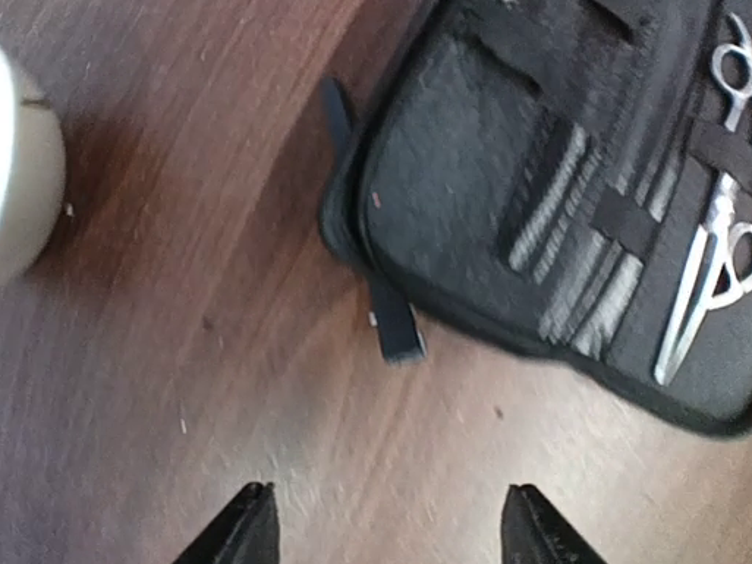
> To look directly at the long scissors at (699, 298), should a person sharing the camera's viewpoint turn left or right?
right
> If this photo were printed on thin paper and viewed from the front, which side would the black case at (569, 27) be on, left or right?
right
